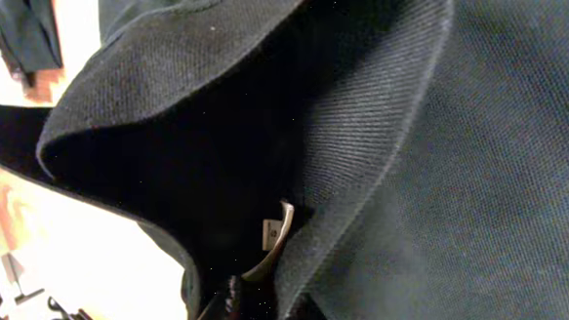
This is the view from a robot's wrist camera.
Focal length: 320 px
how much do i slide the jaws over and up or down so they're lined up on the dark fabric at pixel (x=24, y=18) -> 22.8 centimeters to the left, 8.3 centimeters up.
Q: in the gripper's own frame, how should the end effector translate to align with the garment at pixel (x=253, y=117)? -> 0.6 centimeters to the left, 3.9 centimeters up.
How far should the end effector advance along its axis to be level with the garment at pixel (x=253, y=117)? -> 5.5 centimeters.
